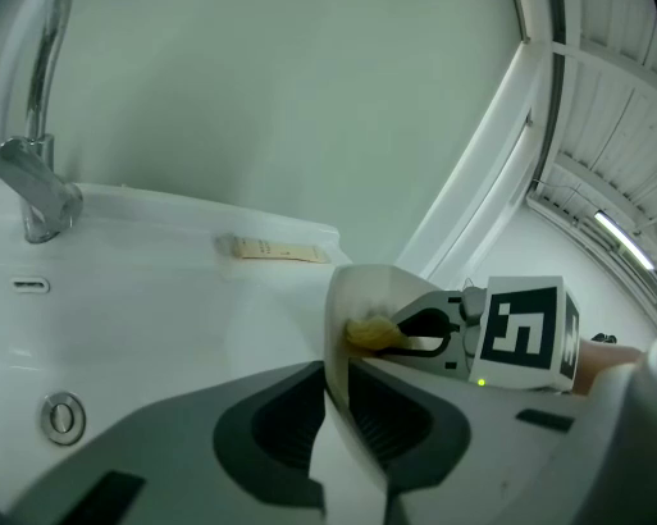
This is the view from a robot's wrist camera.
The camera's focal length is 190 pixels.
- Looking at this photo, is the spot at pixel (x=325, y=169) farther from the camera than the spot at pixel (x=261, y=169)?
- Yep
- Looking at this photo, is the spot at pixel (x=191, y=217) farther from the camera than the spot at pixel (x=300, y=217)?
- Nope
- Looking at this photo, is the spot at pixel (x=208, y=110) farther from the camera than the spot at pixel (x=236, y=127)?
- Nope
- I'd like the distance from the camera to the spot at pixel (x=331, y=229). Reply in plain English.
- The camera is separated from the spot at pixel (x=331, y=229) by 44.4 cm.
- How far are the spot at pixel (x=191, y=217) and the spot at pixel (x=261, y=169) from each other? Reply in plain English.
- Going straight from the spot at pixel (x=191, y=217) to the spot at pixel (x=261, y=169) covers 21.8 cm.
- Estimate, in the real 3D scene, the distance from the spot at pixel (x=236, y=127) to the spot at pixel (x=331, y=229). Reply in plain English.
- Straight-line distance, the spot at pixel (x=236, y=127) to the spot at pixel (x=331, y=229): 29.8 cm.
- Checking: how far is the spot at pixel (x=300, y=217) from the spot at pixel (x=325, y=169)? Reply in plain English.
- A string stretched from the spot at pixel (x=300, y=217) to the spot at pixel (x=325, y=169) would measure 15.5 cm.
